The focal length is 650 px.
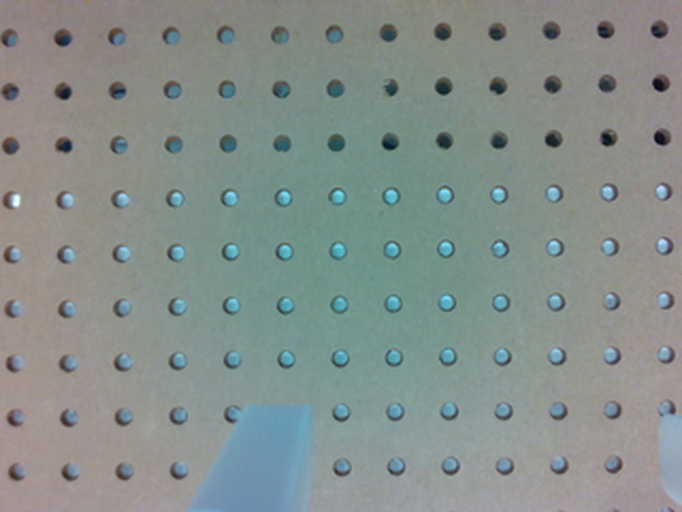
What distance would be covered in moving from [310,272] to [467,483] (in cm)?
12.3

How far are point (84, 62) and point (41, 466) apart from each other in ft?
0.622

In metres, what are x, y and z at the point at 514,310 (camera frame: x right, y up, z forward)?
(0.081, -0.026, 0.308)

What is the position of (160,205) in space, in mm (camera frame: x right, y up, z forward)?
(-85, 23, 309)

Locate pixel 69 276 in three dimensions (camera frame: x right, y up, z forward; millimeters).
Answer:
(-128, -10, 309)

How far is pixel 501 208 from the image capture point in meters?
0.308

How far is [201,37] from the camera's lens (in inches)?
12.10

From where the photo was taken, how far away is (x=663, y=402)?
309 millimetres

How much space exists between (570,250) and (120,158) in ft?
0.706

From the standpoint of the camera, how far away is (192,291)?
309 mm

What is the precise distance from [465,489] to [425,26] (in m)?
0.217

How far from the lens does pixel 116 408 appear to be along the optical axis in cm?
30.9

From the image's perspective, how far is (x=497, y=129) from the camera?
12.12 inches

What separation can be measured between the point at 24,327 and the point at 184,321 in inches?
2.94

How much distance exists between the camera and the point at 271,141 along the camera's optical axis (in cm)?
30.8

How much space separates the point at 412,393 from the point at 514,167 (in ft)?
0.383

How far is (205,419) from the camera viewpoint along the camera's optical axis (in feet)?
1.012

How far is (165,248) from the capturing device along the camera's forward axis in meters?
0.309
